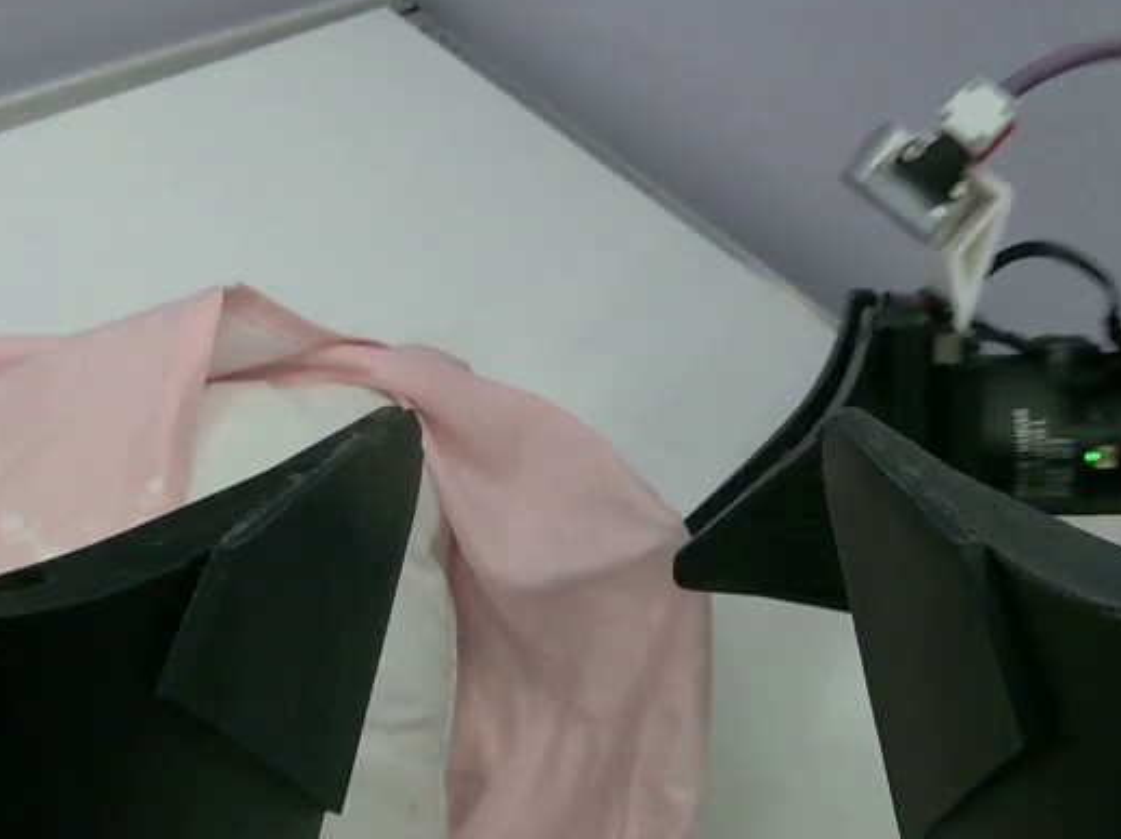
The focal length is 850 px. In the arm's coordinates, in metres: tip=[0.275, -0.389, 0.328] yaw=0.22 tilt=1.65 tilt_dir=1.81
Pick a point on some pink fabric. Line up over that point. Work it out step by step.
Pink fabric: at (81, 444)
Where the gripper would land: below the picture
Error right in the picture ≈ -0.125 m
Error up in the picture ≈ 0.054 m
Picture right, in the arm's axes = (cos(yaw), sin(yaw)) = (cos(0.22), sin(0.22)) = (0.976, 0.218)
Picture up, in the arm's axes = (-sin(yaw), cos(yaw)) = (-0.218, 0.976)
Move = error right × picture right + error up × picture up = -0.125 × (0.976, 0.218) + 0.054 × (-0.218, 0.976) = (-0.134, 0.025) m
New position = tip + move = (0.275, -0.389) + (-0.134, 0.025) = (0.141, -0.364) m
Distance to move = √((-0.134)² + 0.025²) = 0.136 m
Already lined up (within 0.02 m)? 0.136 ≥ 0.02, so no
